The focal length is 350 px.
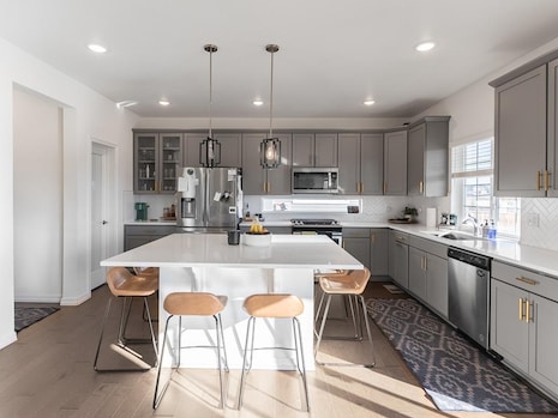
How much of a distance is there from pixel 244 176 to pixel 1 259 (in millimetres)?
3514

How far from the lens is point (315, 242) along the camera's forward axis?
3.29 metres

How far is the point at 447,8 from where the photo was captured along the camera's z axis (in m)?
2.50

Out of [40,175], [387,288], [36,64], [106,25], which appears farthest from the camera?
[387,288]

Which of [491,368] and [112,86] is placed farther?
[112,86]

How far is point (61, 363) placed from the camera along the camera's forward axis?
280 centimetres

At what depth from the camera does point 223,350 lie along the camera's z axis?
2.71m

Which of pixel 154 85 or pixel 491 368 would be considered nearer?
pixel 491 368

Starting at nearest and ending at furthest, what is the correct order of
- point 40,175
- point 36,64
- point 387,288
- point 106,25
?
point 106,25
point 36,64
point 40,175
point 387,288

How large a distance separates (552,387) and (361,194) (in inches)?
151

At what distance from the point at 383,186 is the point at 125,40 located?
4322mm

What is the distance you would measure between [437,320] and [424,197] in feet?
7.08

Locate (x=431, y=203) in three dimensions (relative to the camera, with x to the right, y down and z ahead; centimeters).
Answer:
(226, -10, 536)

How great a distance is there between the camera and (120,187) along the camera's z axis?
17.5 feet

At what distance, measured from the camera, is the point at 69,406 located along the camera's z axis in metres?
2.25

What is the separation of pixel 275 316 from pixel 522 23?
112 inches

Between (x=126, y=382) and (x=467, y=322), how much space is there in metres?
2.87

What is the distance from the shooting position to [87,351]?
3011 millimetres

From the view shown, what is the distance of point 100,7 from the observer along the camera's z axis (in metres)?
2.44

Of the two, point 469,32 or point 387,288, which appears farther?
point 387,288

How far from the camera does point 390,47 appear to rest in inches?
124

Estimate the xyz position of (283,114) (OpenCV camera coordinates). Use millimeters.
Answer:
(73, -1545, 5721)

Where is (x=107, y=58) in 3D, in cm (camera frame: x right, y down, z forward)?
(-168, -148, 337)
